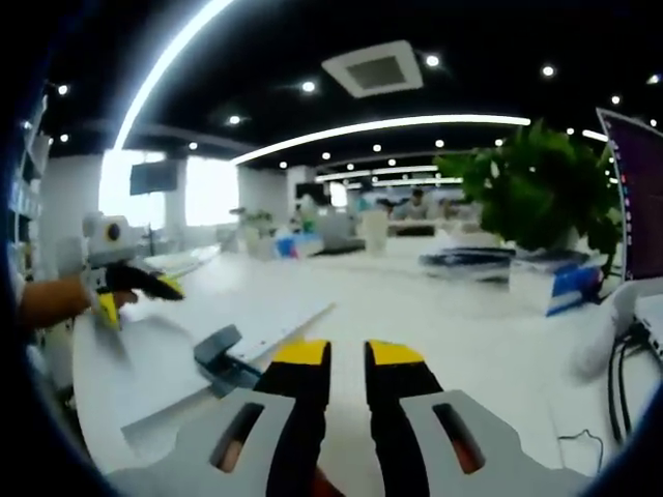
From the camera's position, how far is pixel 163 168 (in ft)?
5.200

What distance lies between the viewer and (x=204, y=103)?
96.56 inches

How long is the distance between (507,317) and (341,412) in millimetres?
206

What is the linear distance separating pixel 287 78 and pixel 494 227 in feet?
10.362

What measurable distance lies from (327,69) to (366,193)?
10.603ft

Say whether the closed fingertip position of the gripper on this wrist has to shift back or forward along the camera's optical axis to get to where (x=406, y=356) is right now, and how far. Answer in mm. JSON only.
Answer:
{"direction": "back", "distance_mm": 43}

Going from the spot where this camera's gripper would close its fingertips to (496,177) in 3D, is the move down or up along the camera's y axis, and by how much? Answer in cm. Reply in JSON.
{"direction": "up", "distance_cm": 15.0}

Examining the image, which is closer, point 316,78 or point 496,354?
point 496,354

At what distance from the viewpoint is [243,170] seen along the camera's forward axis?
5023 millimetres

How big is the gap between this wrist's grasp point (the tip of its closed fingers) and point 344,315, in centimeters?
13.2

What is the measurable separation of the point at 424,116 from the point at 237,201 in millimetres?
4501

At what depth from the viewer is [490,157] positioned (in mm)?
295

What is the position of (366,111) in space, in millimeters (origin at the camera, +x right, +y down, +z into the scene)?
(390, -2277, 3373)

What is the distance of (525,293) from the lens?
0.202 metres

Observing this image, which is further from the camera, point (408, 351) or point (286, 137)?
point (286, 137)

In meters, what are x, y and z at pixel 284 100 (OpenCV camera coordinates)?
(-0.951, -2.239, 2.910)

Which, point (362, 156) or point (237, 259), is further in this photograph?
point (362, 156)

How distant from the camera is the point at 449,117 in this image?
306.9cm

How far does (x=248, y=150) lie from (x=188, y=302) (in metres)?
5.064

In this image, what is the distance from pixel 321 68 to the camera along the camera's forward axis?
218.8cm

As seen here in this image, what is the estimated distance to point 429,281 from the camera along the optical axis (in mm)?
362

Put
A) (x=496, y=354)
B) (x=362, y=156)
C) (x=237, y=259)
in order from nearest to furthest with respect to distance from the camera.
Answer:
(x=496, y=354), (x=237, y=259), (x=362, y=156)

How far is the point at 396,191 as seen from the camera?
508.9 centimetres

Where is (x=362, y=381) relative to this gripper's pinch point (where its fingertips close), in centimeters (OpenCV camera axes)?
(0.2, 4.7, 0.8)

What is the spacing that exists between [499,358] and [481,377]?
31 mm

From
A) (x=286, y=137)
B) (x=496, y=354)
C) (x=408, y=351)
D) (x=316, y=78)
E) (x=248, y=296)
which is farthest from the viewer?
(x=286, y=137)

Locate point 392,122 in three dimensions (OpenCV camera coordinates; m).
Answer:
(0.856, -2.106, 3.450)
